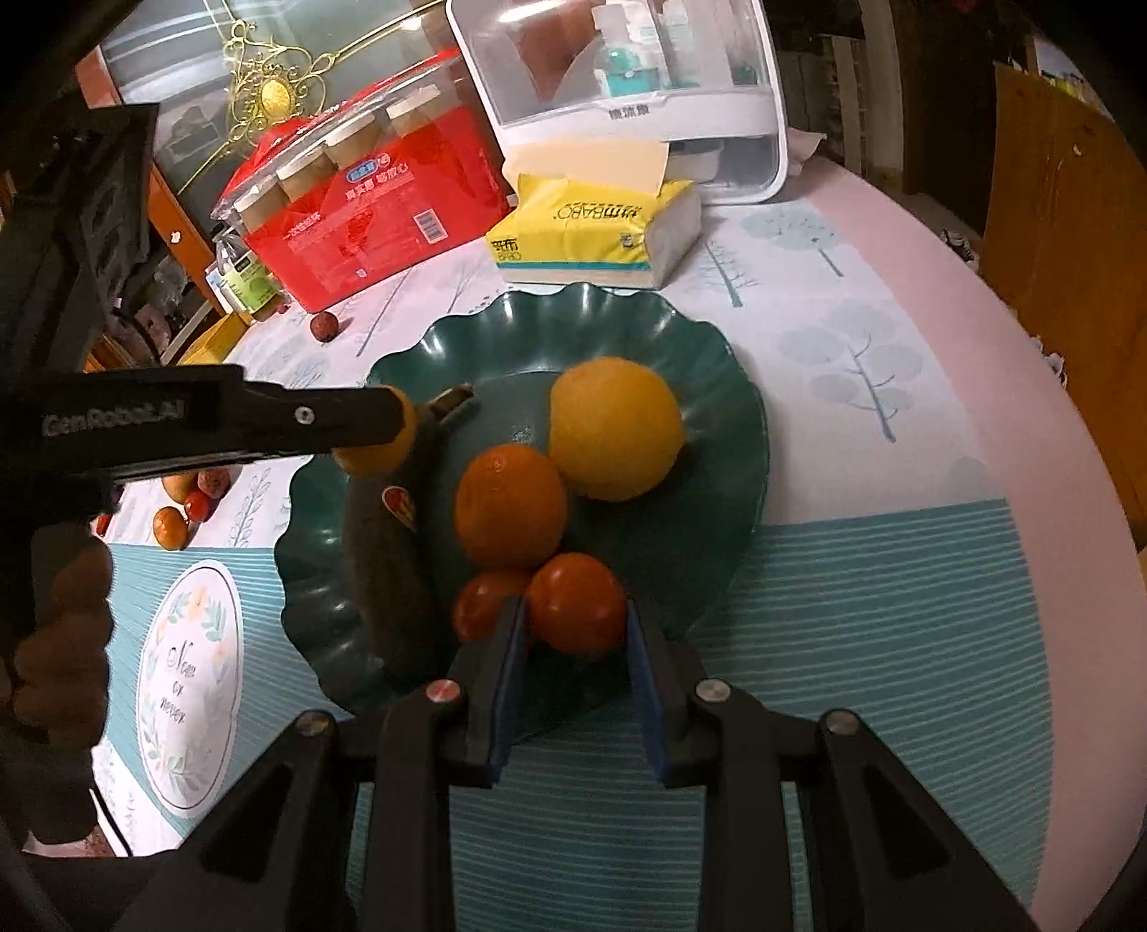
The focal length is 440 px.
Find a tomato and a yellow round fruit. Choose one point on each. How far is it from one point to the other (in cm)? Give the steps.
Tomato: at (575, 600), depth ≈ 11.3 cm
Yellow round fruit: at (615, 416), depth ≈ 14.4 cm
Offset across the image ≈ 5.5 cm
Depth offset = 14.4 - 11.3 = 3.1 cm
Distance = √(offset across the image² + depth offset²) = √(5.5² + 3.1²) = 6.3 cm
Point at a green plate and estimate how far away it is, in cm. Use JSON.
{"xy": [674, 545], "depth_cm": 15.3}
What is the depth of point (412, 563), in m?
0.164
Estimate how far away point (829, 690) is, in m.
0.119
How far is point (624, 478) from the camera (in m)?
0.149
